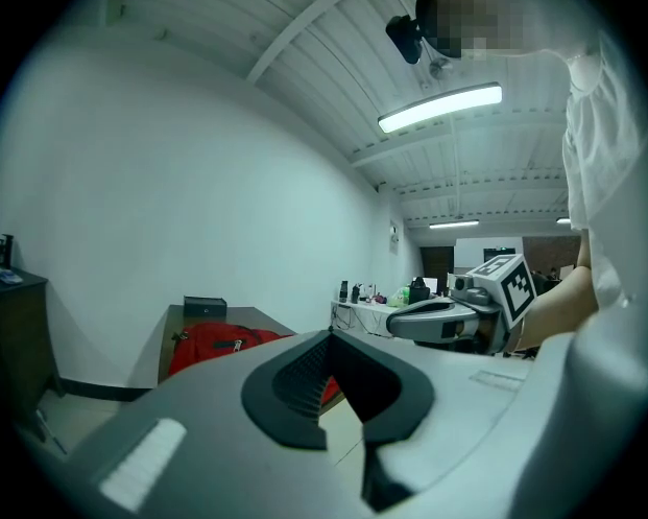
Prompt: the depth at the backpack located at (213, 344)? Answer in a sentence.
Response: Measured from the camera, the backpack located at (213, 344) is 0.31 meters away.

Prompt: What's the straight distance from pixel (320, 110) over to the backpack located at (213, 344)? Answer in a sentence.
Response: The estimated distance from the backpack located at (213, 344) to pixel (320, 110) is 2.21 meters.

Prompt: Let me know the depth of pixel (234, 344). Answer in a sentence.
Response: Seen from the camera, pixel (234, 344) lies at a depth of 0.34 meters.

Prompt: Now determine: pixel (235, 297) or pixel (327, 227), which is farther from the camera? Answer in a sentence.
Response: Comparing pixel (327, 227) and pixel (235, 297), the more distant object is pixel (327, 227).

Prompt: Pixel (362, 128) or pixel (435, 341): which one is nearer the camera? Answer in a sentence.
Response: Of pixel (362, 128) and pixel (435, 341), nearest the camera position is pixel (435, 341).

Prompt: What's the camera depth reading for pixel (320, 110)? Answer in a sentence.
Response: The estimated depth of pixel (320, 110) from the camera is 1.39 meters.

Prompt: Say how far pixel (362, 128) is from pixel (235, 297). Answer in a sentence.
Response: The real-world distance between pixel (362, 128) and pixel (235, 297) is approximately 2.29 meters.

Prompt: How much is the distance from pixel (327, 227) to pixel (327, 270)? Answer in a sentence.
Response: In the real scene, pixel (327, 227) and pixel (327, 270) are separated by 0.49 meters, point to point.

